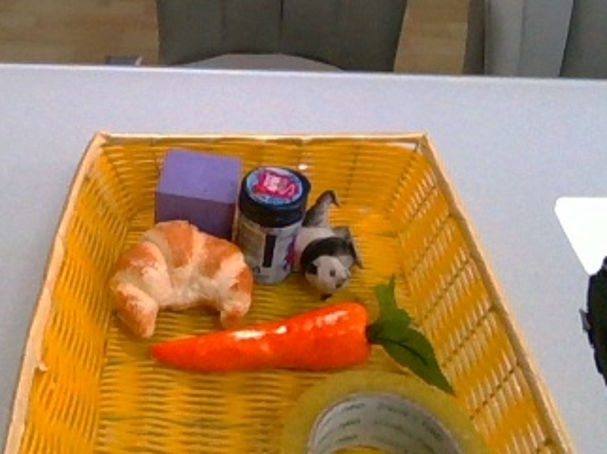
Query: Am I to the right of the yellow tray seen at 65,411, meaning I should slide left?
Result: Yes
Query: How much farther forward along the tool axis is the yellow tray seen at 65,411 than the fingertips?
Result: Around 0.202 m forward.
